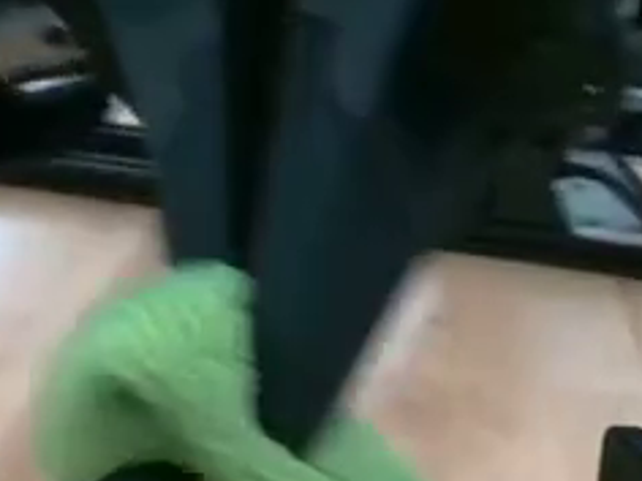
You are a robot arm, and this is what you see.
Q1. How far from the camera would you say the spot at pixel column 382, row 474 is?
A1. About 10.0 centimeters.

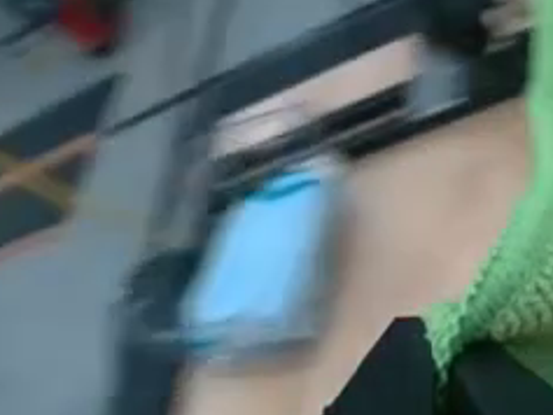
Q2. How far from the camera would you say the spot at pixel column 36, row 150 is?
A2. About 364.1 centimeters.

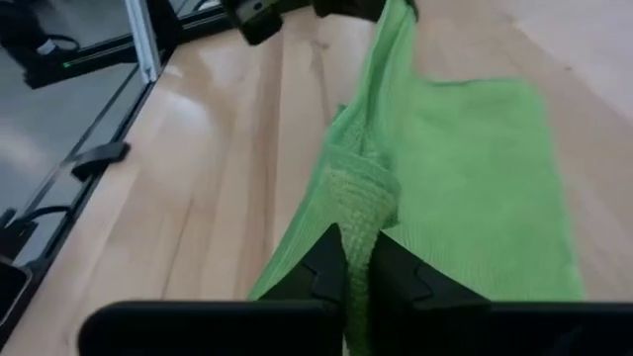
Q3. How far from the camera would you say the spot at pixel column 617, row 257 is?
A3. About 14.9 centimeters.

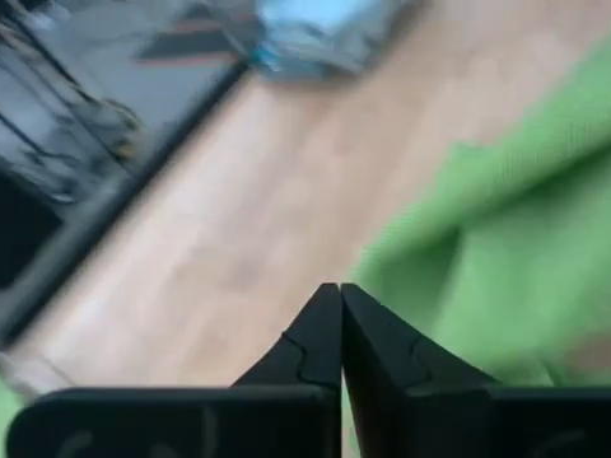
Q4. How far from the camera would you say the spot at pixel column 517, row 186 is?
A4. About 14.7 centimeters.

